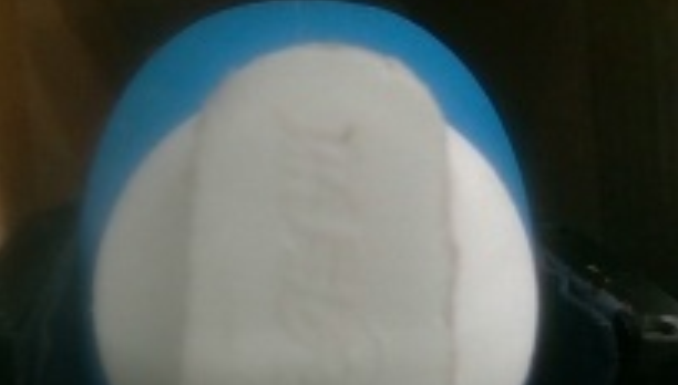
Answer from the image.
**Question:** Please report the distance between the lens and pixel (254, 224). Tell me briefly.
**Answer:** Its depth is about 2.7 in.

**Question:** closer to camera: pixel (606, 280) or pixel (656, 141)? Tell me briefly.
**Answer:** That would be pixel (606, 280).

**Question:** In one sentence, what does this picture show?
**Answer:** It shows a blurry close-up of a rounded blue and white object with a pale, round-ended strip down its middle, against a dark background.

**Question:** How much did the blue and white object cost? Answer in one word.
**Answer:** Unknown

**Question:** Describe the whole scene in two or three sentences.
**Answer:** A blurry close-up shows a rounded blue object with a white area on it, and a pale, round-ended strip running up the middle. Faint raised or embossed markings run along the strip. The background is very dark, with a brownish area on the left and dark shapes at both sides.

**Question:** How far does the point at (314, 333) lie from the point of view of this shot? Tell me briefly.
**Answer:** Around 2.7 in.

